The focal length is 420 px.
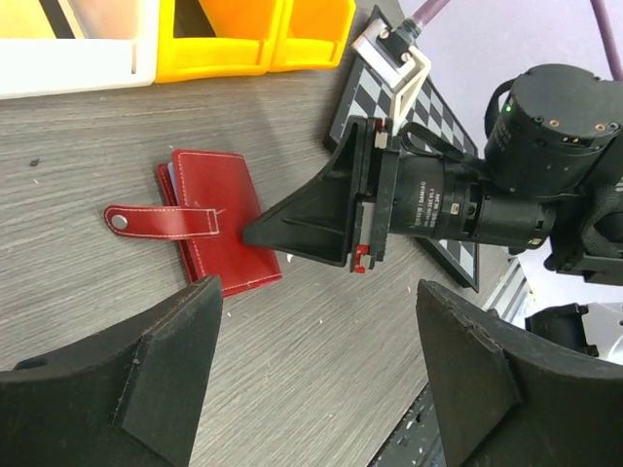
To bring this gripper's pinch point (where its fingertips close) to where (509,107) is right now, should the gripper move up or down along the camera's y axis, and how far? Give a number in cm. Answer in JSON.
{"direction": "up", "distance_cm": 8.5}

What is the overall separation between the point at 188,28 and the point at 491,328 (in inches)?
14.04

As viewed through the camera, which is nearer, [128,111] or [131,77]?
[131,77]

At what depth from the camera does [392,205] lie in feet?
0.888

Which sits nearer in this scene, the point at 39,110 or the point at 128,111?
the point at 39,110

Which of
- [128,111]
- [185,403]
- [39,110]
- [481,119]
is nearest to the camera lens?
[185,403]

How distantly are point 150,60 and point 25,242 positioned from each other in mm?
134

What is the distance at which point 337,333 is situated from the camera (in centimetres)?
38.1

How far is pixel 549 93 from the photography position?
210 millimetres

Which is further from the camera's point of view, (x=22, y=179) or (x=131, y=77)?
(x=131, y=77)

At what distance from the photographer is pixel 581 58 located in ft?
2.096

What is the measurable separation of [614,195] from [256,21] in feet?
0.975

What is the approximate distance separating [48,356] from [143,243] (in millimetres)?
204

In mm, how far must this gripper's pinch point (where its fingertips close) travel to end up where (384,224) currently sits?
126

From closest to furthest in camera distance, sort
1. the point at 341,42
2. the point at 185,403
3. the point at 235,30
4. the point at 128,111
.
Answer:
1. the point at 185,403
2. the point at 128,111
3. the point at 235,30
4. the point at 341,42

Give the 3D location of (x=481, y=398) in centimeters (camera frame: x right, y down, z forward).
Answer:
(3.6, 3.5, 8.7)

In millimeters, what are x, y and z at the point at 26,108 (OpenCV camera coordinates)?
(-167, -74, 251)

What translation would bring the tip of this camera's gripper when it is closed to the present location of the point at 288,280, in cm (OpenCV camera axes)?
(-2.1, 2.1, 20.8)

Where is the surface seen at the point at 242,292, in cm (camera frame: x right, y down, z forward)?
(-4.9, 4.3, 30.6)

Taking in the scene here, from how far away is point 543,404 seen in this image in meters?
0.062

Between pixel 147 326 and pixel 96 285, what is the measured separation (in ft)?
0.573

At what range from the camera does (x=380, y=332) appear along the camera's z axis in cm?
42.6

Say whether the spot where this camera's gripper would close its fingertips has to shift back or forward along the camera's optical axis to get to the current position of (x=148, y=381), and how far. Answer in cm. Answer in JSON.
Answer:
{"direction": "back", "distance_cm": 6.0}

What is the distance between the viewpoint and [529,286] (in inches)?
30.80

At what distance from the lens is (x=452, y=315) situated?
4.19 inches

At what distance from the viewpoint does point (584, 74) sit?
0.216m

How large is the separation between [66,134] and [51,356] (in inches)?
8.82
